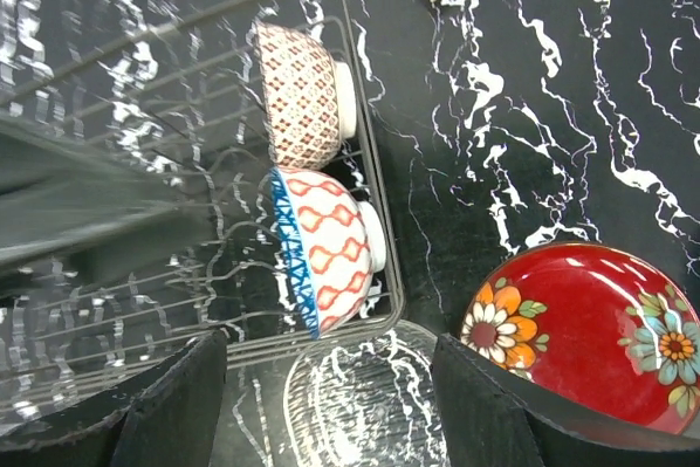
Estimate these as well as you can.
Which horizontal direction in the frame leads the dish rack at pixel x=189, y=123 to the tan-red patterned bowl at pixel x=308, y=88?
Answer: right
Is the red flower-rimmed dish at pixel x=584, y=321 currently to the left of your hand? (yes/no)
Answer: no
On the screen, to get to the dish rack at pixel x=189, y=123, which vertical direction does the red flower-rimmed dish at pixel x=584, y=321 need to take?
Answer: up
